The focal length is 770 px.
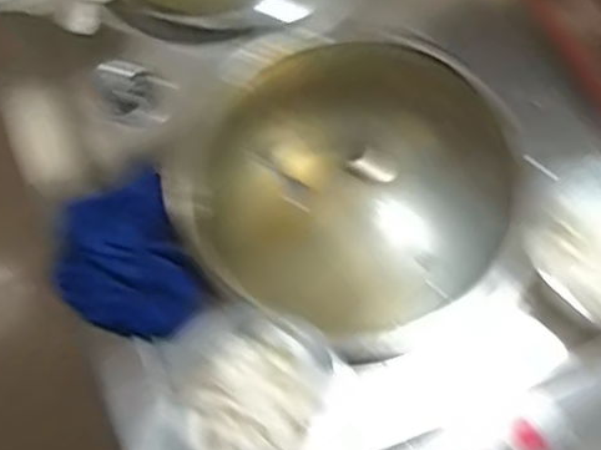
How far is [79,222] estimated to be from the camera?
688mm

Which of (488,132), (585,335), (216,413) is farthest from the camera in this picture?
(488,132)

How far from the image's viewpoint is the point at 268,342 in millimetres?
609

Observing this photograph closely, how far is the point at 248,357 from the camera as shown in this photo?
602 mm

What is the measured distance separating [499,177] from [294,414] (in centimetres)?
31.5

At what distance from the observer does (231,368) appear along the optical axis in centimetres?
59.6

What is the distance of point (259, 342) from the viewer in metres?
0.608

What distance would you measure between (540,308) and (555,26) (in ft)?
0.930

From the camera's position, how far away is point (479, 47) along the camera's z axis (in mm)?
1003

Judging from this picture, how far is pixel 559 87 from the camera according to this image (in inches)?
37.82

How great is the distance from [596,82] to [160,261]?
0.446 m

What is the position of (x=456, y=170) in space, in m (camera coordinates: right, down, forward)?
(0.153, -0.054, 0.764)

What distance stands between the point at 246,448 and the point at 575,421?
0.948 feet

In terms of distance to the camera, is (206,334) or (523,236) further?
(523,236)

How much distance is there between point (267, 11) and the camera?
30.18 inches

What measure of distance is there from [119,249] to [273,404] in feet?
0.633

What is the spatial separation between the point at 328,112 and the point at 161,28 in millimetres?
198

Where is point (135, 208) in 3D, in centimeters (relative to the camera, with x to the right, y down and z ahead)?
(-15.1, -1.5, 69.6)

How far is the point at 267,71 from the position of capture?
2.454 feet

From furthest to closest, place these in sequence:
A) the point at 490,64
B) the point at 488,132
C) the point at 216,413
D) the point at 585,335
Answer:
the point at 490,64 > the point at 488,132 > the point at 585,335 > the point at 216,413

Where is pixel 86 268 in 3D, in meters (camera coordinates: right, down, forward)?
(-0.183, 0.037, 0.651)

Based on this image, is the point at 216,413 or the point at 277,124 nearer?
the point at 216,413
